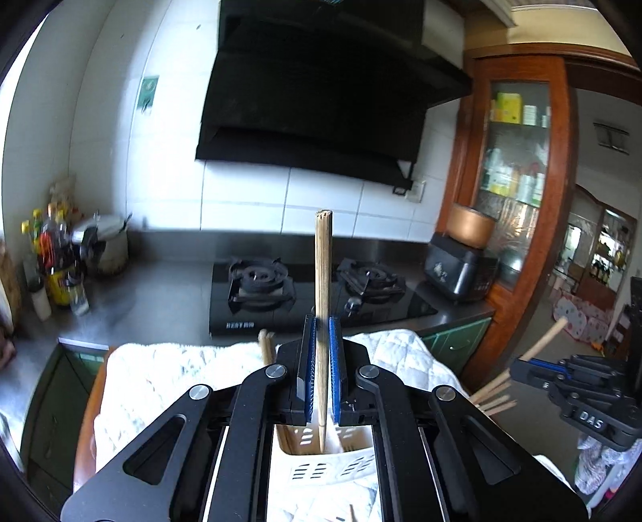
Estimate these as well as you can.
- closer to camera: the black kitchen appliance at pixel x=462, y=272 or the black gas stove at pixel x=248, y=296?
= black gas stove
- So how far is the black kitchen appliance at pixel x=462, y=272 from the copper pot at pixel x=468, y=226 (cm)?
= 18.5
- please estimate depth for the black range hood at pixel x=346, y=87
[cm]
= 74.6
